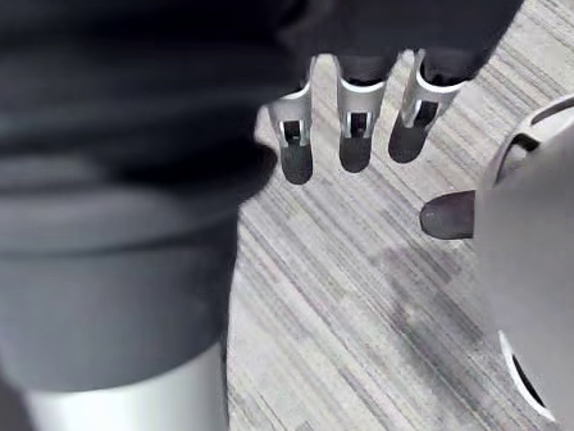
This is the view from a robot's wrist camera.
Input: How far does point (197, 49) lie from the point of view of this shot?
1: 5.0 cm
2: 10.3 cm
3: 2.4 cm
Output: 1
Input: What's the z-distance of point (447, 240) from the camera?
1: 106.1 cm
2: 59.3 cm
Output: 2
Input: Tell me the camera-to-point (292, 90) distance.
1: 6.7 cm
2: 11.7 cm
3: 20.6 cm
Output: 1
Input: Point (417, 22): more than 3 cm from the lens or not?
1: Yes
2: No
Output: 1
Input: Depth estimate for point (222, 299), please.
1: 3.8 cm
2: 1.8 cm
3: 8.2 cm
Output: 3
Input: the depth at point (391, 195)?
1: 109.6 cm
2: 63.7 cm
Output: 2
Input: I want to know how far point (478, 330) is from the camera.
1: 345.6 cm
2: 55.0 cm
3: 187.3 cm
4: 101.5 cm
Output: 2
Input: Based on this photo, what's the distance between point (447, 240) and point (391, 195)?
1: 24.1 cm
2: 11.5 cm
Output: 2
